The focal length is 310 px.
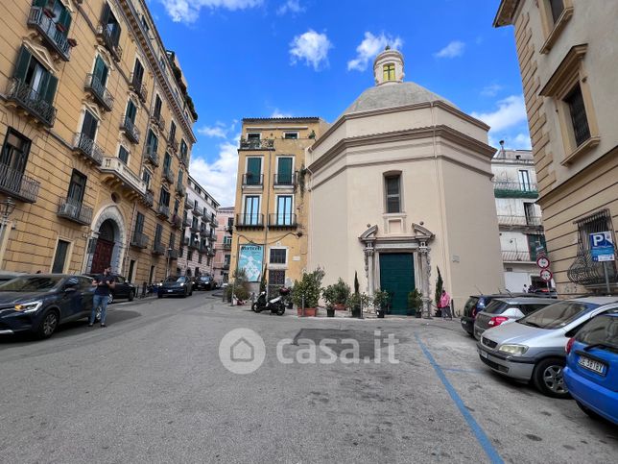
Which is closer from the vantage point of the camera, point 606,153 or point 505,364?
point 505,364

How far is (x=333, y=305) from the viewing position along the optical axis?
1456 cm

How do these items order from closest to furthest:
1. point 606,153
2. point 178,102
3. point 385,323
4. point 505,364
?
1. point 505,364
2. point 606,153
3. point 385,323
4. point 178,102

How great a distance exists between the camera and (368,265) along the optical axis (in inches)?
631

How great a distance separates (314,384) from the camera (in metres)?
4.67

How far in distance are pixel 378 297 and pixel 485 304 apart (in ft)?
18.0

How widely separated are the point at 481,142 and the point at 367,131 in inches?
263

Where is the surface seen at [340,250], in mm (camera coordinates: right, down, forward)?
(1726, 1009, 17344)

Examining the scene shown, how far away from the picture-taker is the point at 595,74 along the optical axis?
8133mm

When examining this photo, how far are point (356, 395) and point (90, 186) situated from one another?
19.4 metres

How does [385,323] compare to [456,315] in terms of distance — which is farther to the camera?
[456,315]

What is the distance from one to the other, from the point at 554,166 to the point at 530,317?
6.66 meters

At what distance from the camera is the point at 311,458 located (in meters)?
2.71

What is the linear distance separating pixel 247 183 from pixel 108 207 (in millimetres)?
10043

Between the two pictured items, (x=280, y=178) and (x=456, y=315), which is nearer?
(x=456, y=315)

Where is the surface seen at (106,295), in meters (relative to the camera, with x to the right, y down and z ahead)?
(-5.80, 1.82, 9.00)

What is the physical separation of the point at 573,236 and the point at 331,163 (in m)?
13.1

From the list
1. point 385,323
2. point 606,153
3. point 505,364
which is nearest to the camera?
point 505,364

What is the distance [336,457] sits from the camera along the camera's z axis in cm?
274

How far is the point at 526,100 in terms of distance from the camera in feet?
39.2

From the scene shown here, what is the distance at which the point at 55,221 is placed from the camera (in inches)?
592

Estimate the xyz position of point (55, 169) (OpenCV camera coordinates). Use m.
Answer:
(-12.16, -2.99, 15.02)

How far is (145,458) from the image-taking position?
2.60 meters
